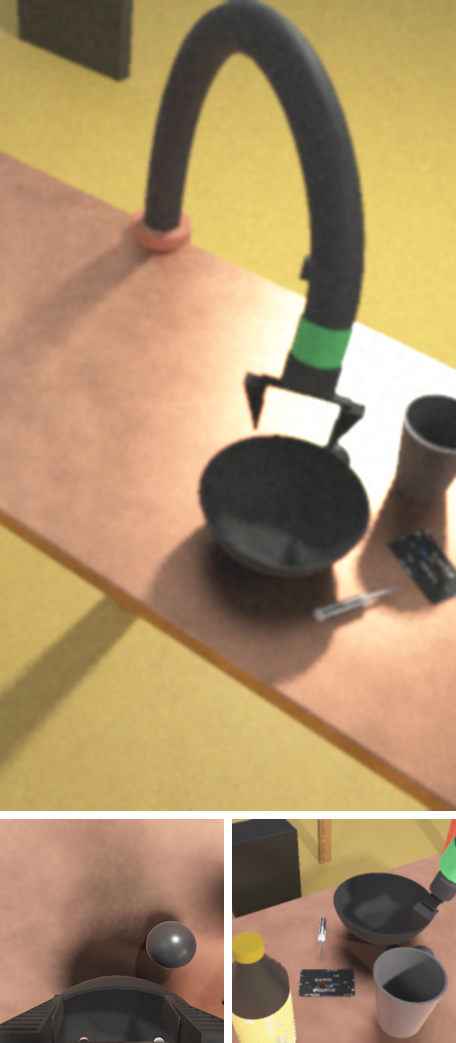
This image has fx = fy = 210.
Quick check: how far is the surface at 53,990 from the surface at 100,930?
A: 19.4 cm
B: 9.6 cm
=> B
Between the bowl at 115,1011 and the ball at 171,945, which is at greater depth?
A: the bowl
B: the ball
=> A
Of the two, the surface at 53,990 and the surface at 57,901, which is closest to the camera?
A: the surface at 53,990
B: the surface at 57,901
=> B
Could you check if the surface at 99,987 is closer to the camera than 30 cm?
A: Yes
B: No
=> A
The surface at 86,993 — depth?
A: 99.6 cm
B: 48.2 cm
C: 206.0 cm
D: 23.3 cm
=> D
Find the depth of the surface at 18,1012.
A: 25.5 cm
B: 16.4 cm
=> A
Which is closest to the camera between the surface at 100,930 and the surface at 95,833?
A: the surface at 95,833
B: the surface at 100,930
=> A
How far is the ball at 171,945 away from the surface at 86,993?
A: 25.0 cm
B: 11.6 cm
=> B
